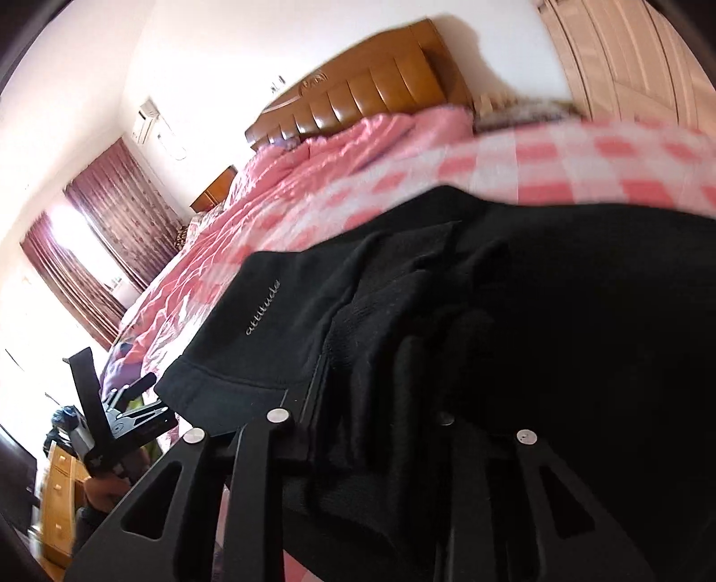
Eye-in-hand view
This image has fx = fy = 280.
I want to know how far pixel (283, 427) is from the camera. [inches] Approximately 2.9 inches.
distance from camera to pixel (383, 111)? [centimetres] Looks like 137.2 centimetres.
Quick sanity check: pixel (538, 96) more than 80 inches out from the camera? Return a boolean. false
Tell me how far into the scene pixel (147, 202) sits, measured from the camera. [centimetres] Close to 310.4 centimetres.
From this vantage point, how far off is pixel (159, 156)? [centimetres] I'd say 270.9 centimetres.
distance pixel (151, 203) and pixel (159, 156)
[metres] approx 0.798 metres
